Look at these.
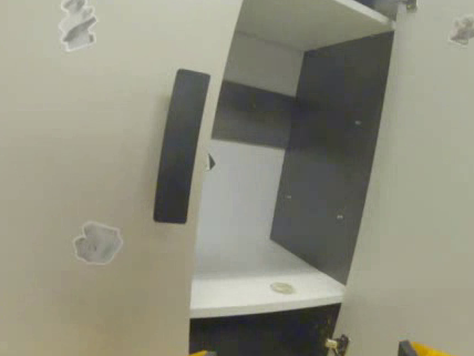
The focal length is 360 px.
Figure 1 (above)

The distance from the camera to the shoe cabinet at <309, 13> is 449 mm.
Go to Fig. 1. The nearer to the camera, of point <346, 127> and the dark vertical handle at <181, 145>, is the dark vertical handle at <181, 145>.
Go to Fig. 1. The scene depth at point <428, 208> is 391 mm.
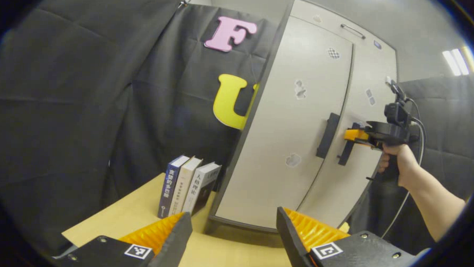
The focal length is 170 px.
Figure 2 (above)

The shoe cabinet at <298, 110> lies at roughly 490 mm from the camera.
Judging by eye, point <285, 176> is 521 mm from the camera.
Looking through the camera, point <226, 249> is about 518 mm away.
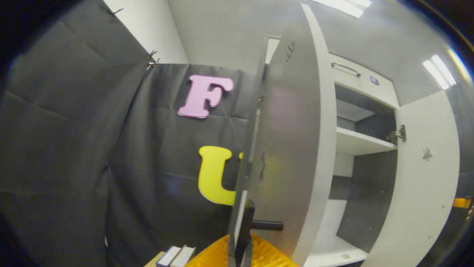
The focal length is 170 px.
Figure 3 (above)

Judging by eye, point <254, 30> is 1853 mm from the camera.
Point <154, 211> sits 676 mm from the camera.
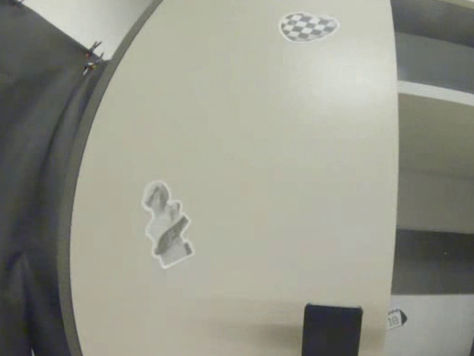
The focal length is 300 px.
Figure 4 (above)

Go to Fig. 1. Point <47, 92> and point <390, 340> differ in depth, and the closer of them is point <47, 92>.
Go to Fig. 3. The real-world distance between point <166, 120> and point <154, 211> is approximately 550 mm.
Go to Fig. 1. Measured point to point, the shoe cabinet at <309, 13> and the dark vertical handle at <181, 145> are 294 mm apart.
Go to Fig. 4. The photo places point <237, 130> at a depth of 223 mm.
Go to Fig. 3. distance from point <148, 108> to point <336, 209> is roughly 1084 mm
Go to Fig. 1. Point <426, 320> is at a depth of 372 mm.
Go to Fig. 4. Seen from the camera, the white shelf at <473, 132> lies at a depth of 215 mm.
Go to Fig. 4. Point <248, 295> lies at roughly 194 mm from the camera.
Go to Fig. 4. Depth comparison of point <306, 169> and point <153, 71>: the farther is point <153, 71>.
